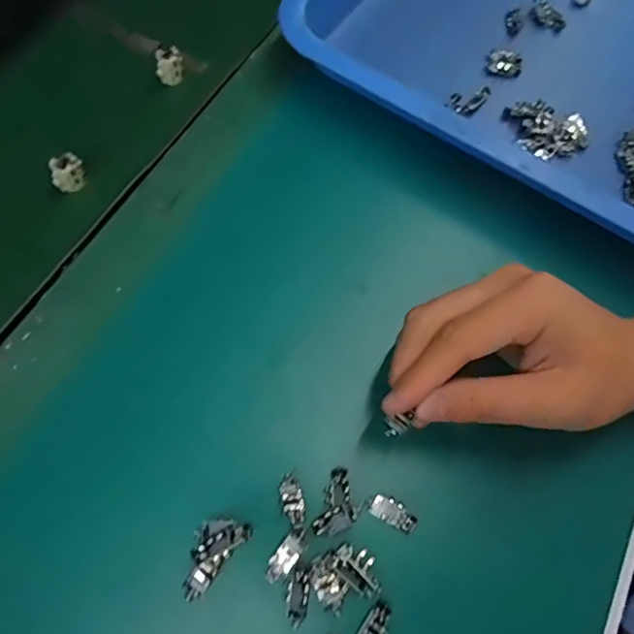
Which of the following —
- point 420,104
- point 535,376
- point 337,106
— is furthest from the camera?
point 337,106

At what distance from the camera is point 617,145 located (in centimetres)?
37.6

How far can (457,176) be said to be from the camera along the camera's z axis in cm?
37.0

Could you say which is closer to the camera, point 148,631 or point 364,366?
point 148,631

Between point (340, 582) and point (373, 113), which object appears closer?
point (340, 582)

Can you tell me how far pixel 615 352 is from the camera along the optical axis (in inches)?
9.62

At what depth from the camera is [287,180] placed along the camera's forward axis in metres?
0.393

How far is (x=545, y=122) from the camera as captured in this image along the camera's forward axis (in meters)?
0.374

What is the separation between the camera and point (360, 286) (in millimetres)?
398

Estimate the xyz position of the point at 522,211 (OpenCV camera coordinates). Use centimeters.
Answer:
(13.7, -7.0, 36.1)

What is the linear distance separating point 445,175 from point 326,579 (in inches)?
10.37

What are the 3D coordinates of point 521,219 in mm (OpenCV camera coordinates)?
(137, -65, 363)

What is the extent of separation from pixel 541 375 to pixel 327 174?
214 millimetres

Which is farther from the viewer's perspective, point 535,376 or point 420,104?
point 420,104

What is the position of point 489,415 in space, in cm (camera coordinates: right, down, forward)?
(8.0, 4.6, 25.2)

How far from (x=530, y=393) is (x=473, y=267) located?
153 millimetres

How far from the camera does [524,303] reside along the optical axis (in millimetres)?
242

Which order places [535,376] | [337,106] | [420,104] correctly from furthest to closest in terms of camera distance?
[337,106] > [420,104] > [535,376]

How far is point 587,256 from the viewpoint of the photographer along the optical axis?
0.354 metres

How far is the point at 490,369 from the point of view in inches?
9.94

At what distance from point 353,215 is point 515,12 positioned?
0.671 feet

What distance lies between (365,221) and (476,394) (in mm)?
181

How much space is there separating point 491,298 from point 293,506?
0.461 feet
